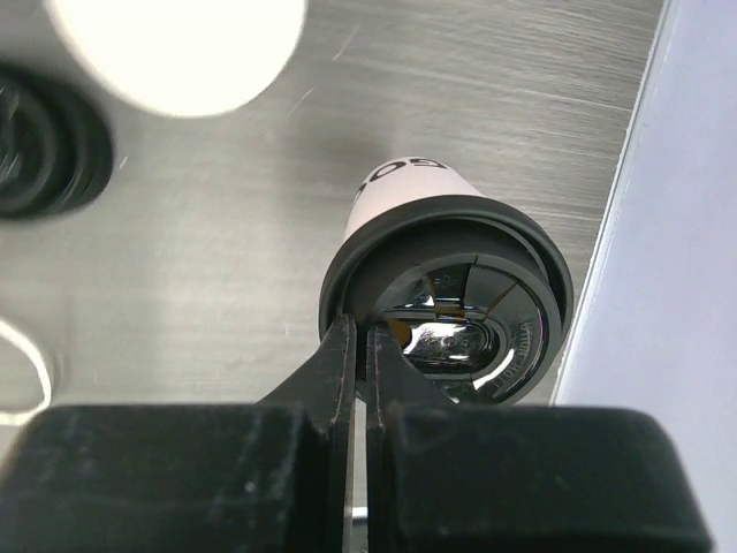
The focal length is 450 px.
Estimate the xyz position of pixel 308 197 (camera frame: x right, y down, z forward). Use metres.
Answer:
(-0.045, -0.056, 0.324)

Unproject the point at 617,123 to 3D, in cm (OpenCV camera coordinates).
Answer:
(20.0, -12.3, 36.2)

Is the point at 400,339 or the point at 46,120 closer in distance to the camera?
the point at 400,339

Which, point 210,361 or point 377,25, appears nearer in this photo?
point 377,25

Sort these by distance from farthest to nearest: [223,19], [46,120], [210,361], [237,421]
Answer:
1. [210,361]
2. [46,120]
3. [223,19]
4. [237,421]

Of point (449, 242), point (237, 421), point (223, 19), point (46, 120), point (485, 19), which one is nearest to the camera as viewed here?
point (237, 421)

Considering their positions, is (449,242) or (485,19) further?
(485,19)

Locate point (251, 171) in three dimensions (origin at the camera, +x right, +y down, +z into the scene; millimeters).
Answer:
(-82, -72, 310)

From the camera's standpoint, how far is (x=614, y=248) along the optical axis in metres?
0.40

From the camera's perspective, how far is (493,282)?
14.4 cm

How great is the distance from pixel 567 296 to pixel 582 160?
25.2 cm

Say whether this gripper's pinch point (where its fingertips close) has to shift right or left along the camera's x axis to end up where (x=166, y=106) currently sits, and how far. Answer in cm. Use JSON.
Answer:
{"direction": "left", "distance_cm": 7.8}

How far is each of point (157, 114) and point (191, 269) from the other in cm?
10.4

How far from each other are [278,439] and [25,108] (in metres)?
0.28

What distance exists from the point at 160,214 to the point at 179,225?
0.01 metres

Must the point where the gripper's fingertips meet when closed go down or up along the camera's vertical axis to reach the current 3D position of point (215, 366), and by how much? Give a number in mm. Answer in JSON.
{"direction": "down", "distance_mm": 52}

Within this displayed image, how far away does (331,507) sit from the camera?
0.06m

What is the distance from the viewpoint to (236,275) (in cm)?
32.9

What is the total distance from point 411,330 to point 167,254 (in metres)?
0.23

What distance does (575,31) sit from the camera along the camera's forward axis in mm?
331

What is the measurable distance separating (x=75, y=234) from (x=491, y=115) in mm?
303

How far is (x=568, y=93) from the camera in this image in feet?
1.13

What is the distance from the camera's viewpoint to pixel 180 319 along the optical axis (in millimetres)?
329

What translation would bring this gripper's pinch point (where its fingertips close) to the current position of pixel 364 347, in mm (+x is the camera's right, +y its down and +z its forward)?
(1, 0, -36)

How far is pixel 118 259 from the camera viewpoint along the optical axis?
1.007ft

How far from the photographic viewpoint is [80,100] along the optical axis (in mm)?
261

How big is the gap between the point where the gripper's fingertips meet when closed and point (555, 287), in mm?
71
